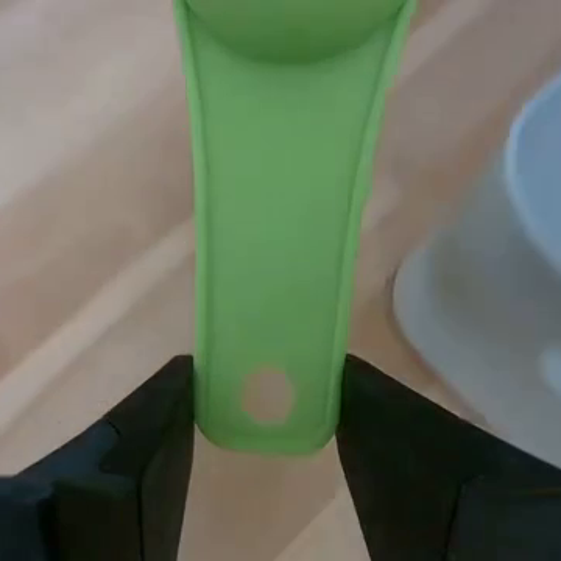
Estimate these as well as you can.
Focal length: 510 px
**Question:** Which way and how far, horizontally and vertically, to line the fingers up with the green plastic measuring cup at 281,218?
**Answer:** Right: 0.002 m, then up: 0.035 m

